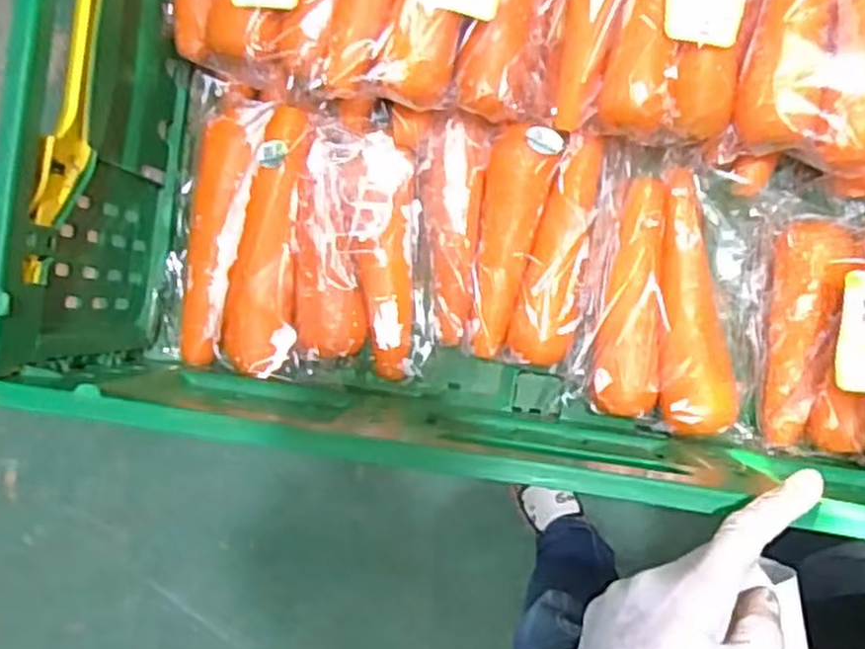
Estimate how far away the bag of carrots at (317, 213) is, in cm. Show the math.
Edge pixels: (261, 98), (261, 379)
True size ≈ 19.9 cm
Size in the image = 379 − 98 = 281 px
Focal length ≈ 760 px
Depth = focal length × true size ÷ size in the image = 760 × 19.9 ÷ 281 = 53.8 cm
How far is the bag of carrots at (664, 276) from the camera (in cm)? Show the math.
Edge pixels: (692, 154), (637, 421)
True size ≈ 19.0 cm
Size in the image = √((692 − 637)² + (421 − 154)²) = 273 px
Depth = focal length × true size ÷ size in the image = 760 × 19.0 ÷ 273 = 52.9 cm
